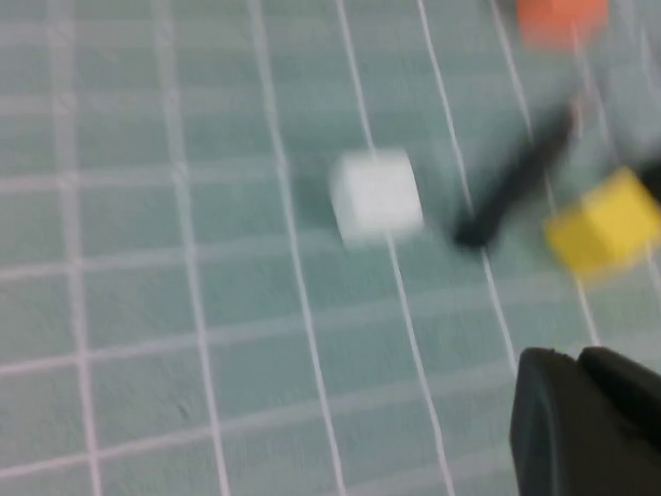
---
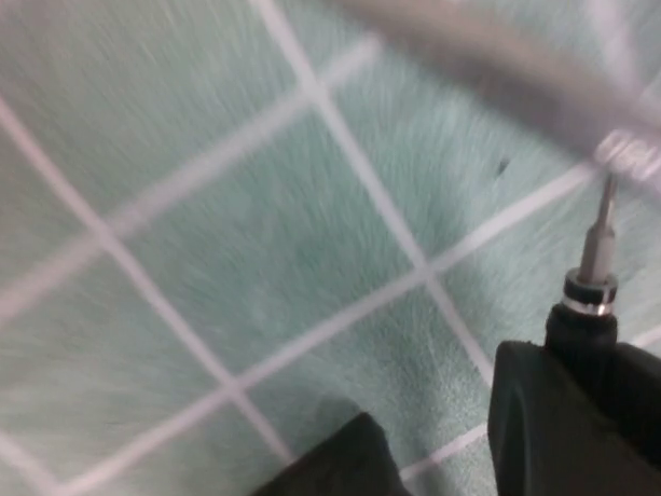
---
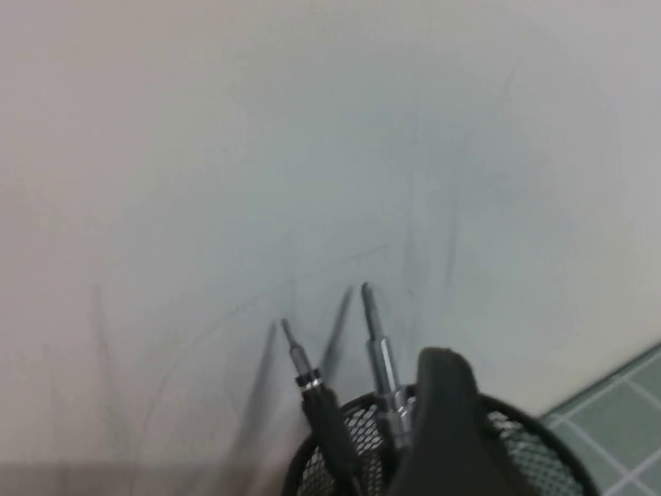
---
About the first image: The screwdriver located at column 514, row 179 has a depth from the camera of 0.365 m.
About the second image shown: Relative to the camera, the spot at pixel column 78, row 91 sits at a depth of 0.125 m.
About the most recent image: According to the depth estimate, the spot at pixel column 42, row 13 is 0.131 m from the camera.
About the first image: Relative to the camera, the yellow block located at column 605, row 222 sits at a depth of 0.327 m.
